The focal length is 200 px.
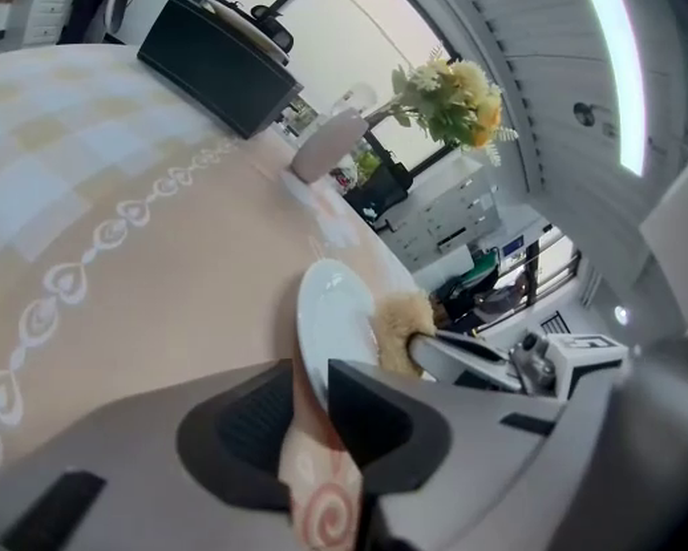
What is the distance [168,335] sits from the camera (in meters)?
0.06

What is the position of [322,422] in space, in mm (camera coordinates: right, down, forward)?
(-11, 91, 109)

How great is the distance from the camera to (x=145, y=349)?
0.177ft

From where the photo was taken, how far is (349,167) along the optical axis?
2.26 meters

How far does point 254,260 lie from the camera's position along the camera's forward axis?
12.8 cm

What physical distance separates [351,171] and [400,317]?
2.42 m

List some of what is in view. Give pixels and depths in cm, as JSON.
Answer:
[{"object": "plate", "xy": [330, 317], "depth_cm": 15.7}]

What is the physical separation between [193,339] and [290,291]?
0.260 ft

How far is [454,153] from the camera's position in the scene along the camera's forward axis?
2203mm

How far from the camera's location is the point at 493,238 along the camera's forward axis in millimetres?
2559

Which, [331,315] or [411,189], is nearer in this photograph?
[331,315]

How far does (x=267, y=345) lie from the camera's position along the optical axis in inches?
4.19

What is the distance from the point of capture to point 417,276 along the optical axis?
8.603 ft

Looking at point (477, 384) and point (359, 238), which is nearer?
point (477, 384)

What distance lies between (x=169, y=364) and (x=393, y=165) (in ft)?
7.96

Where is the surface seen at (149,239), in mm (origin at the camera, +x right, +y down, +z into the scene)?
(-96, -17, 71)

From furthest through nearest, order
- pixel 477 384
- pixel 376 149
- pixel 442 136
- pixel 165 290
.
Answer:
1. pixel 376 149
2. pixel 442 136
3. pixel 477 384
4. pixel 165 290

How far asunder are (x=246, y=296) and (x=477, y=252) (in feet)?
10.67
